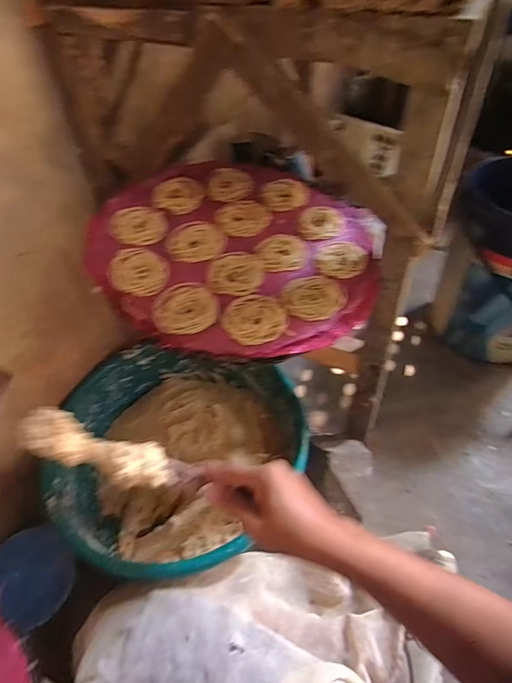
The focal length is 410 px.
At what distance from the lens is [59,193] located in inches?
24.35

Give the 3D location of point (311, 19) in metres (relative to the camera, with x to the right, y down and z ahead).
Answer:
(0.051, -0.297, 0.379)

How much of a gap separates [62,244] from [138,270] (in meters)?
0.235

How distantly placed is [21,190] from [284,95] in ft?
1.267

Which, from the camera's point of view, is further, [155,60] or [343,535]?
[155,60]

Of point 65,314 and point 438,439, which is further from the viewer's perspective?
point 438,439

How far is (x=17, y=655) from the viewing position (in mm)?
413

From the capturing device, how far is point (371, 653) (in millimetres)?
541

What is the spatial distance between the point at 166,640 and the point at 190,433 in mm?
325

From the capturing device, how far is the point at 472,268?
0.862 m

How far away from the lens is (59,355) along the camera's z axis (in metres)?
0.695

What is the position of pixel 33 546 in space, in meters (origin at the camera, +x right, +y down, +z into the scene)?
(-0.396, 0.365, 0.731)

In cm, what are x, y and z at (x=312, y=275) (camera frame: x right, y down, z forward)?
(7.1, -8.4, 51.9)

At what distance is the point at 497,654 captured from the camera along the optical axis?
33.1 centimetres

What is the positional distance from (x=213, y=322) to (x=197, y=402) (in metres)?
0.379

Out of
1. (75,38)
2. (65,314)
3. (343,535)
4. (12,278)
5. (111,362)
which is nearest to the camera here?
(343,535)

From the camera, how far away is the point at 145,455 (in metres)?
0.371

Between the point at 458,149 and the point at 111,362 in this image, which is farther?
the point at 111,362

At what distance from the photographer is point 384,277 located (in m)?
0.538

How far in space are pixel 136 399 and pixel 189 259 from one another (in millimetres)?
439

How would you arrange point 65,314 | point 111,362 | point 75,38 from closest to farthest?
point 75,38 < point 65,314 < point 111,362

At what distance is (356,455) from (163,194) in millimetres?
514

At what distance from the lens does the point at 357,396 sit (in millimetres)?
732
